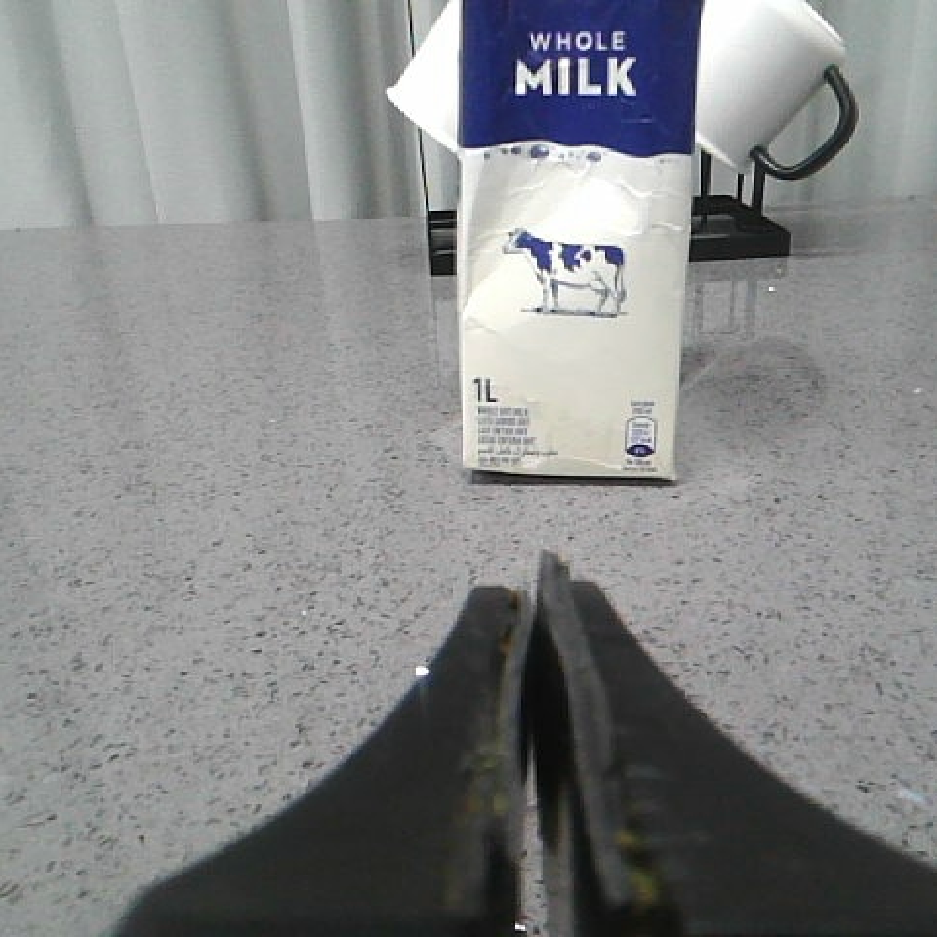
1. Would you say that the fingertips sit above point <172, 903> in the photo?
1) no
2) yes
2
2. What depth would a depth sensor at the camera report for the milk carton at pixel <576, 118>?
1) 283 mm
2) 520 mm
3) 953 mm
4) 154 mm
1
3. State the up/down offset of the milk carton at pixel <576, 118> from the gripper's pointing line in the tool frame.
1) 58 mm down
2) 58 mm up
2
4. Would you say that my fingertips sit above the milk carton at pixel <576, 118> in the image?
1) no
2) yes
1
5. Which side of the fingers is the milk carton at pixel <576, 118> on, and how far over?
17 mm to the right.
